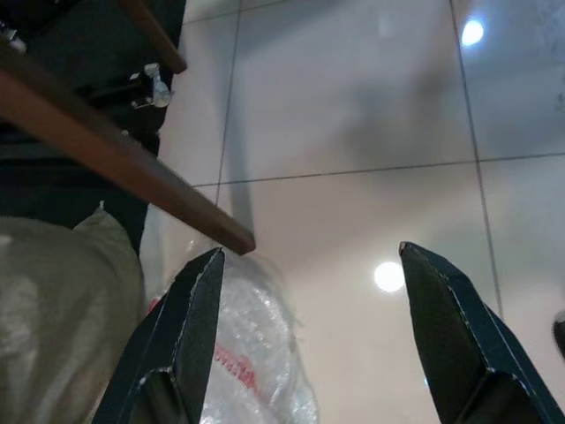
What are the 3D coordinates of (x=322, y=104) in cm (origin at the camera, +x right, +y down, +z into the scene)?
(8.4, -24.4, 82.2)

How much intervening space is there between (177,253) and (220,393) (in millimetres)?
377

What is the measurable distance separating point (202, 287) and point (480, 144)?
737 millimetres

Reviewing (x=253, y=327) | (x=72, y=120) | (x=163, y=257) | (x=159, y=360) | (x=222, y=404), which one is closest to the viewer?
(x=159, y=360)

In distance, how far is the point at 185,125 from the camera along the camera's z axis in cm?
89.8

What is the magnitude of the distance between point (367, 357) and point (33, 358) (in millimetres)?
503

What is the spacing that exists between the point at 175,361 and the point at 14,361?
530mm

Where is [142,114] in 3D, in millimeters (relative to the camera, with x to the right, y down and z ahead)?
(-358, -243, 897)

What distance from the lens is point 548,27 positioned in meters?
0.728

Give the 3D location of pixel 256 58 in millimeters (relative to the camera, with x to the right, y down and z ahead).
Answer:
(-74, -384, 903)

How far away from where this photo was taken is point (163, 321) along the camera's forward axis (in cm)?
7.7

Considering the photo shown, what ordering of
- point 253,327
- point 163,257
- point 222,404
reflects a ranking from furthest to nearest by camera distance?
point 163,257 > point 253,327 > point 222,404

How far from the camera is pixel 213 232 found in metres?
0.607

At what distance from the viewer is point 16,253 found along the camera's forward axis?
0.499m

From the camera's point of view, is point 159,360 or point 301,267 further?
point 301,267

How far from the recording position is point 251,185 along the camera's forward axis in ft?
2.624

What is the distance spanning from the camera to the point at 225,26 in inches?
37.89

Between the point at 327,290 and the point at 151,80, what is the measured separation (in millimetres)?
656

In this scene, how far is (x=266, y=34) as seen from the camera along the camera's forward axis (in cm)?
91.9

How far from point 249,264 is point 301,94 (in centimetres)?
41.3

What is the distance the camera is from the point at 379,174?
2.414 feet

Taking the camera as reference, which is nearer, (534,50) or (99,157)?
(99,157)

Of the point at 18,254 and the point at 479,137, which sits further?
the point at 479,137
